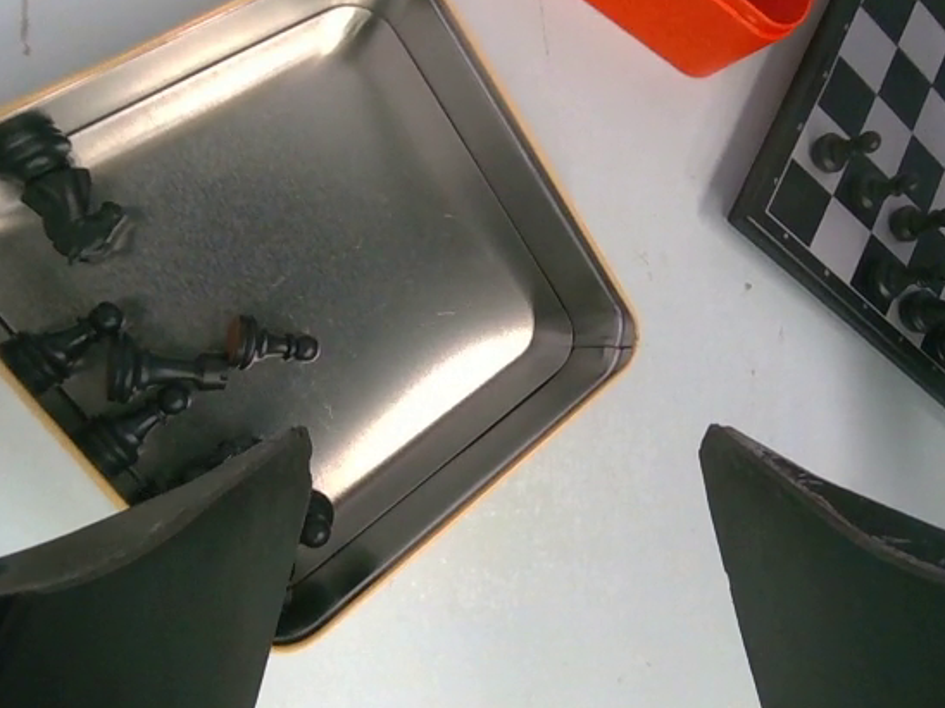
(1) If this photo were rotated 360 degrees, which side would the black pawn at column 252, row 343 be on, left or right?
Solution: left
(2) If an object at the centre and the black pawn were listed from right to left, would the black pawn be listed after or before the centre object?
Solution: after
